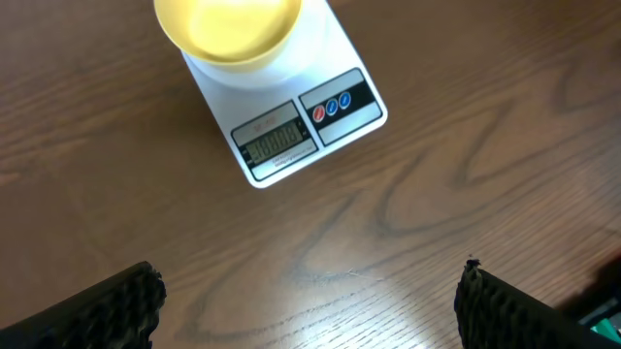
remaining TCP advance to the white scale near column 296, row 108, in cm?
22.8cm
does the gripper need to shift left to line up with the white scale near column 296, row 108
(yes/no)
Yes
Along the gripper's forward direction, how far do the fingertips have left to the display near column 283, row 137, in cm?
21.5cm
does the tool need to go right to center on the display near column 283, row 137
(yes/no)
No
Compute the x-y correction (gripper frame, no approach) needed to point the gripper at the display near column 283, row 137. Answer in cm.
Left by 2.8cm and down by 2.8cm
